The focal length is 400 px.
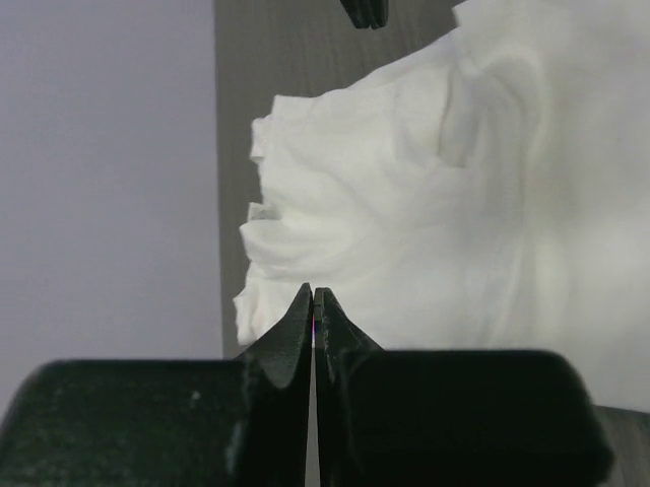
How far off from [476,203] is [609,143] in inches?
2.49

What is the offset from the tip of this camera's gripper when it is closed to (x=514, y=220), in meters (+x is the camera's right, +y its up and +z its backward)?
(0.096, 0.031, -0.045)

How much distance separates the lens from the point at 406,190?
255 mm

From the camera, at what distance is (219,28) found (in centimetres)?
56.1

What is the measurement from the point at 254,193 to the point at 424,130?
0.768ft

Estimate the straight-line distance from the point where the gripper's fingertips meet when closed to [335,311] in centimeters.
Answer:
3.4

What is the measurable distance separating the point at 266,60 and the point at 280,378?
1.529 feet

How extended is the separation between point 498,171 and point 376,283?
10.8 cm

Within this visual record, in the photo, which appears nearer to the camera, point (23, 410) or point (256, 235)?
point (23, 410)

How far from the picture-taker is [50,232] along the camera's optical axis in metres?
0.39

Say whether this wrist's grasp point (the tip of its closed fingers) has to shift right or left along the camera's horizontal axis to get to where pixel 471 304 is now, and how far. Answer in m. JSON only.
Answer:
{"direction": "right", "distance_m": 0.083}

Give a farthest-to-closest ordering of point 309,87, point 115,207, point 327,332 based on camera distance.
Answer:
1. point 115,207
2. point 309,87
3. point 327,332

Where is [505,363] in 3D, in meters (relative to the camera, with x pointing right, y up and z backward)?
(0.016, -0.010, -0.035)

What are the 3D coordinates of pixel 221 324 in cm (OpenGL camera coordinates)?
(-12.3, -9.3, -47.3)

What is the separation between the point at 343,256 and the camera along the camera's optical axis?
0.29m

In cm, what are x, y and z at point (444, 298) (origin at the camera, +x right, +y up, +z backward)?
(6.8, -3.1, -23.0)

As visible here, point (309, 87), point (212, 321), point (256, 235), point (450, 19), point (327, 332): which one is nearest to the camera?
point (327, 332)

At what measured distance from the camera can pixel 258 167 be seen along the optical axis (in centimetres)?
43.7

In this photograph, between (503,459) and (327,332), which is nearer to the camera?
(503,459)

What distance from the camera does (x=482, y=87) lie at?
21.2 cm

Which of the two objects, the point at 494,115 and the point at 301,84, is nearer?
the point at 494,115

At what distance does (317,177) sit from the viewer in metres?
0.32

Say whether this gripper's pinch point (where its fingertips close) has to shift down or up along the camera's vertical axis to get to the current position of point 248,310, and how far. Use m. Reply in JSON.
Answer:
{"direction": "down", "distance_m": 0.044}

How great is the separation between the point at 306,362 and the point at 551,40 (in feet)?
0.66

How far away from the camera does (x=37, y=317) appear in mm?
367

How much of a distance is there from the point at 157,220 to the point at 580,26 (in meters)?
0.43

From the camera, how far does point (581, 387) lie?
0.111 ft
